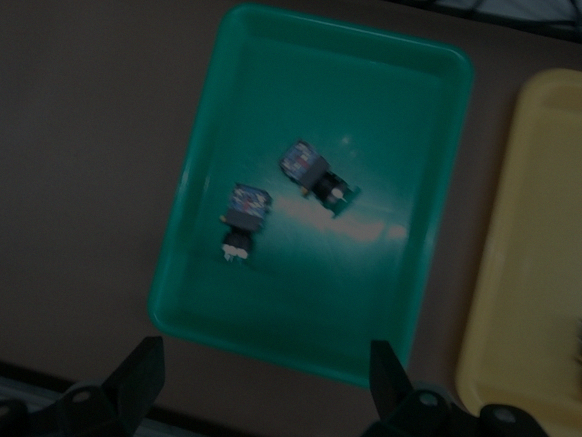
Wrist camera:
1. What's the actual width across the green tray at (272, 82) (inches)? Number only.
9.9
